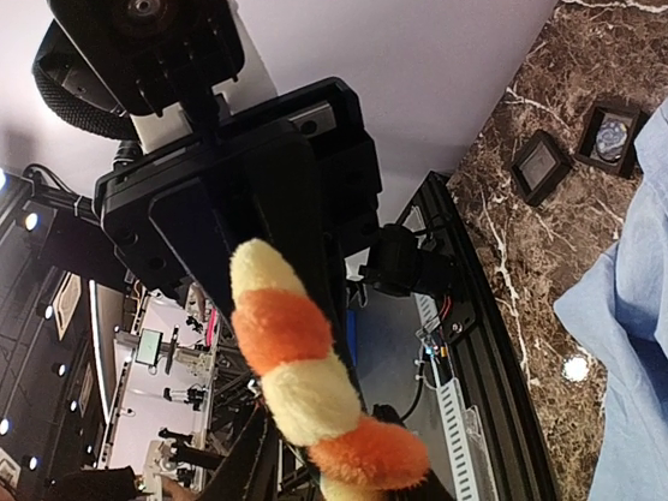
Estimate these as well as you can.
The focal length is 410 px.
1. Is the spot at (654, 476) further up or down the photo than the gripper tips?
The spot at (654, 476) is further down in the photo.
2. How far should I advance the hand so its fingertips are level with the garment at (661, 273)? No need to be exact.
Something like 101 mm.
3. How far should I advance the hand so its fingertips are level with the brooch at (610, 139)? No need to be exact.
Something like 278 mm.
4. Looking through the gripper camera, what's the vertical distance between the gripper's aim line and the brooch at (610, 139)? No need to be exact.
Estimate: 7 mm up.
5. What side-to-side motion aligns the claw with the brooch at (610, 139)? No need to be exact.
It's 285 mm right.
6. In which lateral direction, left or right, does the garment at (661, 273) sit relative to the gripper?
I'm going with right.
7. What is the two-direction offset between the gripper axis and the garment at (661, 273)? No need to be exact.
Shift 211 mm right and 32 mm down.
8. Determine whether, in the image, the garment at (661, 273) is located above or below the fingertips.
The garment at (661, 273) appears above the fingertips in the image.
